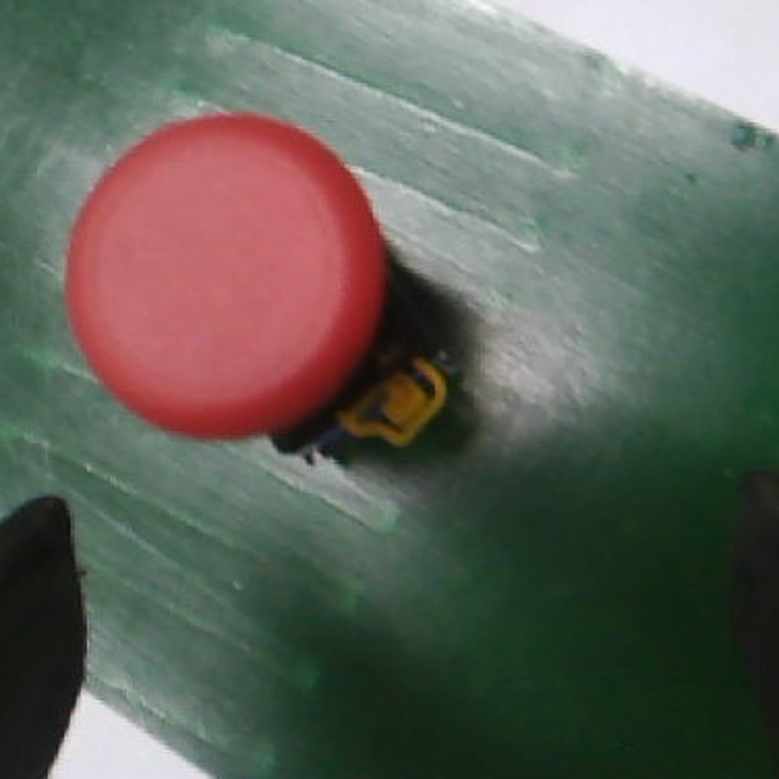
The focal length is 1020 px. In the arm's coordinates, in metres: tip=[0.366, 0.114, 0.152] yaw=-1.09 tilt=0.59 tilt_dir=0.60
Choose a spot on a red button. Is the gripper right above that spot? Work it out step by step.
Red button: at (224, 268)
Where the gripper would land: (448, 550)
Offset right in the picture ≈ -0.020 m
Offset up in the picture ≈ 0.034 m
Picture right, in the arm's axes = (cos(yaw), sin(yaw)) = (cos(-1.09), sin(-1.09)) = (0.462, -0.887)
Picture up, in the arm's axes = (-sin(yaw), cos(yaw)) = (0.887, 0.462)
Move = offset right × picture right + offset up × picture up = -0.020 × (0.462, -0.887) + 0.034 × (0.887, 0.462) = (0.021, 0.033) m
New position = tip + move = (0.366, 0.114) + (0.021, 0.033) = (0.387, 0.147) m
Distance to move = √(0.021² + 0.033²) = 0.039 m
Lined up (within 0.02 m)? 0.039 ≥ 0.02, so no
